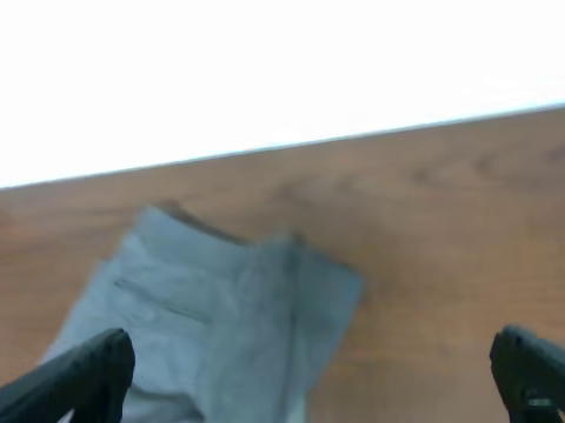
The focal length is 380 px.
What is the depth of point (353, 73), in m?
0.527
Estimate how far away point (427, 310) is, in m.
0.444
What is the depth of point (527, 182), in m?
0.538
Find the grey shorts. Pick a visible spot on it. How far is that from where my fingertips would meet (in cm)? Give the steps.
Where the fingertips would meet: pixel (309, 347), depth ≈ 9.5 cm
Grey shorts: pixel (218, 329), depth ≈ 36.8 cm
Ahead = object depth − fingertip depth = 36.8 − 9.5 = 27.3 cm
Right of the fingertips ≈ -9.1 cm
Down from the fingertips ≈ 7.9 cm
Straight-line distance = √(ahead² + right² + down²) = √(27.3² + (-9.1)² + 7.9²) = 29.8 cm
